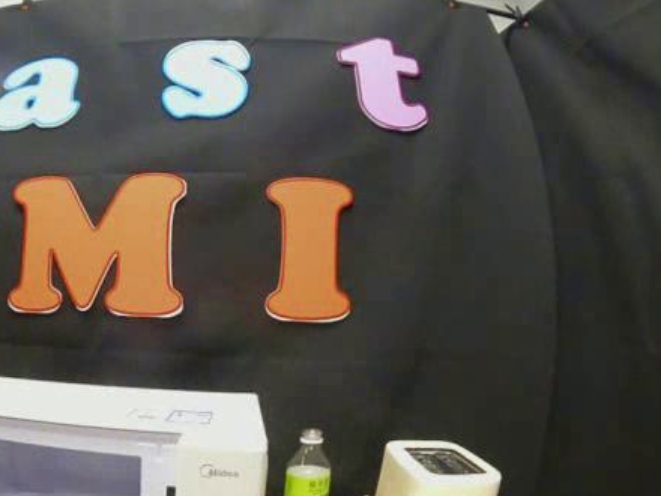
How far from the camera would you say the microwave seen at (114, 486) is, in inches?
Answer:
22.3 inches
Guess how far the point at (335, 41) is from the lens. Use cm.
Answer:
104.2 centimeters
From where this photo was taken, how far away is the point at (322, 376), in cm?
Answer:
86.5 centimeters
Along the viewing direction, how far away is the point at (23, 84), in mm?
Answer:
888 millimeters
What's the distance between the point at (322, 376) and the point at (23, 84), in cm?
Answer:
97.6 centimeters
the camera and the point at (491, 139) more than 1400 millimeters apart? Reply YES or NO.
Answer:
NO
